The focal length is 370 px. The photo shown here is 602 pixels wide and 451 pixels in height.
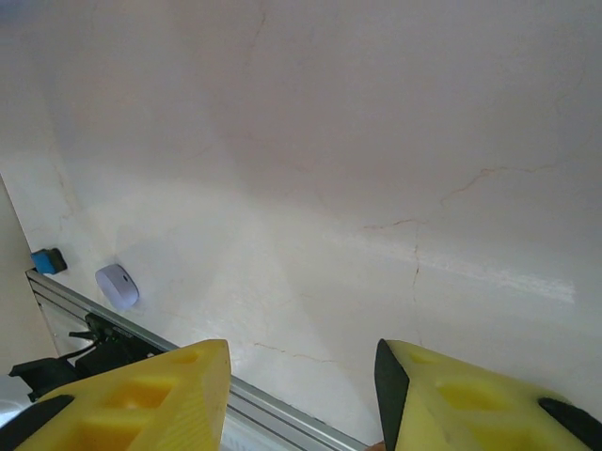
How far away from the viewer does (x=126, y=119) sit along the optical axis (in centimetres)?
35.0

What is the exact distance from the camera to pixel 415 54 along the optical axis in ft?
0.631

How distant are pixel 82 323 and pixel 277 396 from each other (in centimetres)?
42.9

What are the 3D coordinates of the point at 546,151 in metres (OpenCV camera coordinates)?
(0.119, -0.036, 0.177)

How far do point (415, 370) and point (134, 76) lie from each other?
0.337m

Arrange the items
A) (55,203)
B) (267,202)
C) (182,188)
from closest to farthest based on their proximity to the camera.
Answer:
(267,202) < (182,188) < (55,203)

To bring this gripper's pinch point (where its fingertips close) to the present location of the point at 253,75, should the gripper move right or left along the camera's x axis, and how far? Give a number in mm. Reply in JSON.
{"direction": "left", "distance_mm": 33}

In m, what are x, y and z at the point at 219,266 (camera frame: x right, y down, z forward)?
(-0.076, 0.039, 0.354)

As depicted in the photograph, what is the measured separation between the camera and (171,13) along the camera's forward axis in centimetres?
27.2

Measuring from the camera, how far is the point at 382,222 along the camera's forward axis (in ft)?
0.788

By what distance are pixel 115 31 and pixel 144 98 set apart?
2.31 inches

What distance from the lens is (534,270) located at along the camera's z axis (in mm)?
200

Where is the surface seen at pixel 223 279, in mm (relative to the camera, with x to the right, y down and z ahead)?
(-74, 52, 359)

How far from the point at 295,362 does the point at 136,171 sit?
0.245m

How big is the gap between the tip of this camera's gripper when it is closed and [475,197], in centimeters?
15.3

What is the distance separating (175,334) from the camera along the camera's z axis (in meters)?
0.455

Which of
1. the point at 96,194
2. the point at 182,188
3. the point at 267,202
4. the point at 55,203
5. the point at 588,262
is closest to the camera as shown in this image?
the point at 588,262

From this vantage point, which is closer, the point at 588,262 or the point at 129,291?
the point at 588,262

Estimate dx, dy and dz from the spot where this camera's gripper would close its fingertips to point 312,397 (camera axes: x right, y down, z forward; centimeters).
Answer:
(1.2, 13.1, 25.8)

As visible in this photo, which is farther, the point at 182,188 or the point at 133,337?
the point at 133,337

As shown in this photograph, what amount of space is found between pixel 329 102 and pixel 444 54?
71mm

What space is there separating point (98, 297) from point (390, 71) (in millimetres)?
529

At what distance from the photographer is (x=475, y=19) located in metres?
0.172

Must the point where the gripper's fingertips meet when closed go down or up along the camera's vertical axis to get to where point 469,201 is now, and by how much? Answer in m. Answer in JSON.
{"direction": "up", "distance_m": 0.047}

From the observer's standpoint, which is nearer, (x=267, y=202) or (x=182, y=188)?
(x=267, y=202)

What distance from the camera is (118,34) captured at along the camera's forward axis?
0.311 meters

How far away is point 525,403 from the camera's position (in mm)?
61
